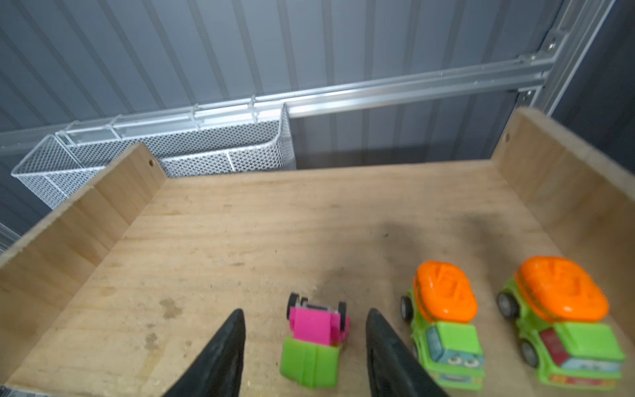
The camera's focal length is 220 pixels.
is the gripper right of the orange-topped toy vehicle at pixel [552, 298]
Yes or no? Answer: no
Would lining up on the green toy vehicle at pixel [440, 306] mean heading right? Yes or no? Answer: yes
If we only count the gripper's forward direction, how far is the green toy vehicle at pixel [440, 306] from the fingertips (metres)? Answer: 0.011 m
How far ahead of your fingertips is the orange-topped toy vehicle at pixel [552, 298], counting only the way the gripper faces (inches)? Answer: 0.4 in
